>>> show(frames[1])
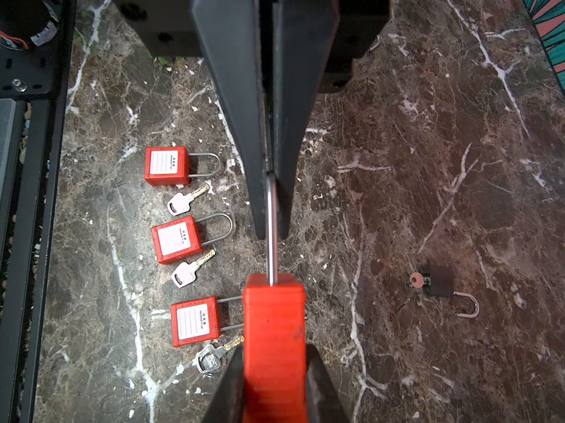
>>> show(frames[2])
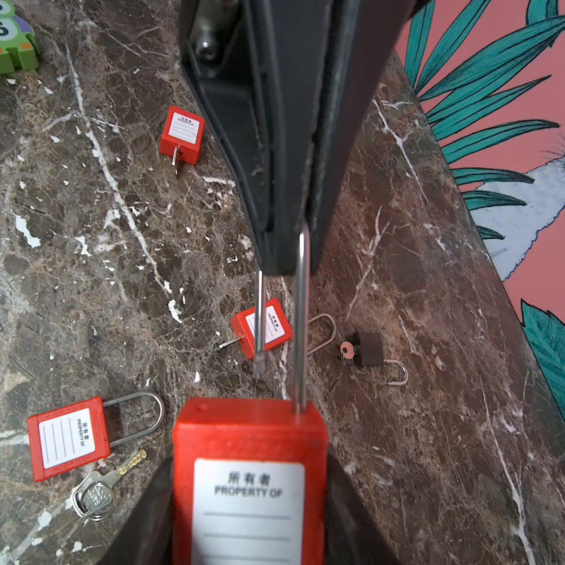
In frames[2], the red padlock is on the left.
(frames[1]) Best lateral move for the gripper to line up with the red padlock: left.
